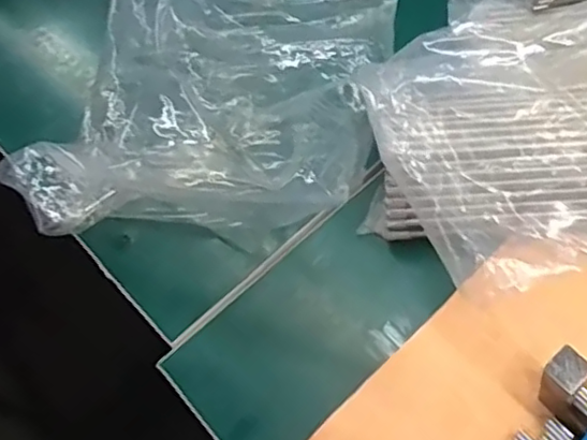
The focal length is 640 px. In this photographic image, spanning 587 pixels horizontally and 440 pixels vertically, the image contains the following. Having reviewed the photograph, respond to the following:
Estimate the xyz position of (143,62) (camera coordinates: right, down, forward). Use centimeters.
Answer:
(-13.5, -14.7, 60.2)

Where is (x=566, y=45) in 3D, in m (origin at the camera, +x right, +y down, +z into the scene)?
(0.169, -0.107, 0.367)

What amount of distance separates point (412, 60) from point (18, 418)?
42.04 inches

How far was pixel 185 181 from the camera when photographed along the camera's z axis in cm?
51.1

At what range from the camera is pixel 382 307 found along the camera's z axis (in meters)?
0.431

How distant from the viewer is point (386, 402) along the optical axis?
37.4 centimetres

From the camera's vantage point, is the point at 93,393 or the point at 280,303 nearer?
the point at 280,303

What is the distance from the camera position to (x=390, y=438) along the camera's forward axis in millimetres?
367

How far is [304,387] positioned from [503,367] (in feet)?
0.398

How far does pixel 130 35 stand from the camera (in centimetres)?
62.5

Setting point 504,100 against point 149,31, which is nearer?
point 504,100

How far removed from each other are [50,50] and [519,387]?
533 mm

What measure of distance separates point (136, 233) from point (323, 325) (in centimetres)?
16.9

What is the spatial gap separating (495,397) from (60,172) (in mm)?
331

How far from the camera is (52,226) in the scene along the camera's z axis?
1.592 feet

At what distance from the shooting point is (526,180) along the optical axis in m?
0.396

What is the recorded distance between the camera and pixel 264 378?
16.61 inches

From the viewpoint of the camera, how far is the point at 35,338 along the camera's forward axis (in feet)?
3.907

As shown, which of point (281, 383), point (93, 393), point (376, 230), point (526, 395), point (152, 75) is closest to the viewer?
point (526, 395)

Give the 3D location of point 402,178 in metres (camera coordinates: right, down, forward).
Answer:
(0.071, -0.027, 0.404)

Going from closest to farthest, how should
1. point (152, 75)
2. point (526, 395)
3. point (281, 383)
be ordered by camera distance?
point (526, 395) → point (281, 383) → point (152, 75)

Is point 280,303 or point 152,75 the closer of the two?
point 280,303

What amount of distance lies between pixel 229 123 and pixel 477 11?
0.224 metres
